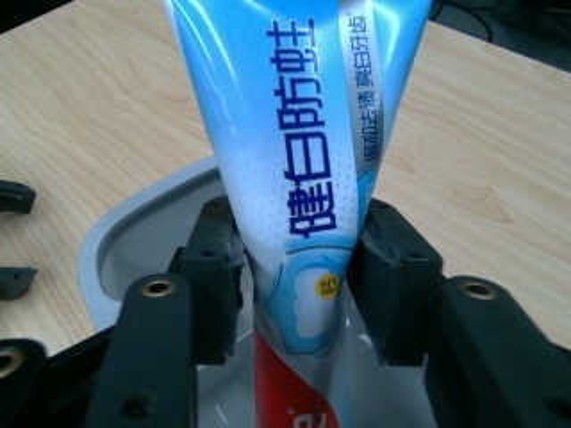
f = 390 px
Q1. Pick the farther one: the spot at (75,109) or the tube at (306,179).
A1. the spot at (75,109)

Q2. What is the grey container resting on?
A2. The wooden table

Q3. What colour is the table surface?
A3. The table is a light wood colour.

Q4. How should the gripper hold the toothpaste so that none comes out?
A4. Grip it gently and avoid squeezing it hard.

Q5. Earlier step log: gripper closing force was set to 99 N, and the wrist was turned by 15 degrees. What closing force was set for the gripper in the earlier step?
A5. 99 N

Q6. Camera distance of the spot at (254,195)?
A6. about 2.7 inches

